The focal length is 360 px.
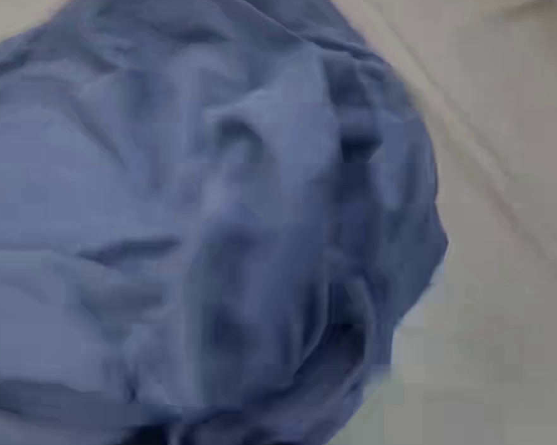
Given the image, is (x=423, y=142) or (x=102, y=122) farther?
(x=423, y=142)

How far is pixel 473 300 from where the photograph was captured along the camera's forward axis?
14.4cm

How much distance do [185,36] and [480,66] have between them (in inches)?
8.69

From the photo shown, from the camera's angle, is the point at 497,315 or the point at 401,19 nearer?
the point at 497,315

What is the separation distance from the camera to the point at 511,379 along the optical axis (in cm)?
12.8

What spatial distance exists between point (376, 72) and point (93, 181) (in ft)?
0.557

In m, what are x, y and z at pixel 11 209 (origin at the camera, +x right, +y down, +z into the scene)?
(-0.125, -0.011, 0.138)

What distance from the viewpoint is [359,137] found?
0.174m

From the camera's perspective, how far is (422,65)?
0.228 m

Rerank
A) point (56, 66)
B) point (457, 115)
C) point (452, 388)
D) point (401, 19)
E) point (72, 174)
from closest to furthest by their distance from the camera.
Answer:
point (452, 388)
point (72, 174)
point (56, 66)
point (457, 115)
point (401, 19)

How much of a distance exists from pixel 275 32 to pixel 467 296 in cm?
17.1

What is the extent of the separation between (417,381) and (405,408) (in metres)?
0.012

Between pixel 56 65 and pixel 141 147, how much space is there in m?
0.091

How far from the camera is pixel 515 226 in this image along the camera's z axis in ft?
0.549

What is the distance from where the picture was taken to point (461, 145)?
19.1cm

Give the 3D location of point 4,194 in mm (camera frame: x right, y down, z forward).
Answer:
(-131, -19, 140)

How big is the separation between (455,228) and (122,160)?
158mm

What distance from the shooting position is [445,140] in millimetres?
190

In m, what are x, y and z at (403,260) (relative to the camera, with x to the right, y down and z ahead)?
(0.053, 0.015, 0.148)

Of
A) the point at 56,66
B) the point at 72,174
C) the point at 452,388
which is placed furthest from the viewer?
the point at 56,66

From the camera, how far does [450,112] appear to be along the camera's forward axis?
0.671 feet

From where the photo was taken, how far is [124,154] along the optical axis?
155mm

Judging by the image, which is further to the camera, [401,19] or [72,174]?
[401,19]
